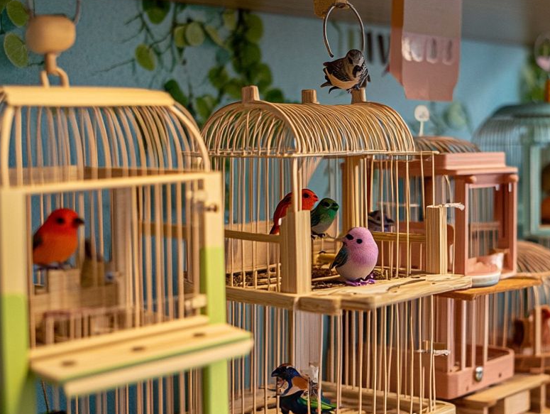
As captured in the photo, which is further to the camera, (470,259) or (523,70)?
(523,70)

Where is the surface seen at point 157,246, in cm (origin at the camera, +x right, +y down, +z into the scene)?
(-12, 4, 101)

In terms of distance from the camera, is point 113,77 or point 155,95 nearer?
point 155,95

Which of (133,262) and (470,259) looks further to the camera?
(470,259)

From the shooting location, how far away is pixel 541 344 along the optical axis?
5.41 feet

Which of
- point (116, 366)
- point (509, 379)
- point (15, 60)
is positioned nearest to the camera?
point (116, 366)

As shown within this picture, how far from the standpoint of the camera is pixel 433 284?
1152 millimetres

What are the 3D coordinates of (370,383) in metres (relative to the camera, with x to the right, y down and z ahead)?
(0.14, 0.26, 1.40)

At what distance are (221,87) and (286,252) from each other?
0.52 m

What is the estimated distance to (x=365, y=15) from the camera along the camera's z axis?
5.41ft

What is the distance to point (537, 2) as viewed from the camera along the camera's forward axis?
151cm

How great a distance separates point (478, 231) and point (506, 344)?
27 cm

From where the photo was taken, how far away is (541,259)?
1.67 meters

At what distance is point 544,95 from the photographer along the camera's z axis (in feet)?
6.26

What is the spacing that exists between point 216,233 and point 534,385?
2.71ft

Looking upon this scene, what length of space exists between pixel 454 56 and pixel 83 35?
542mm

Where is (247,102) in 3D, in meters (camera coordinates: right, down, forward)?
(-0.03, -0.13, 1.18)

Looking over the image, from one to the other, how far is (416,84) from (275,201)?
0.89 feet

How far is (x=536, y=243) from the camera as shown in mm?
1839

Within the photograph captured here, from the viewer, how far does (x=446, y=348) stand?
141cm

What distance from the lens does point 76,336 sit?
3.43 feet

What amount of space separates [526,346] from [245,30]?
0.73 metres

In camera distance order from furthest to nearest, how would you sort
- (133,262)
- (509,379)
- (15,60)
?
(509,379) → (15,60) → (133,262)
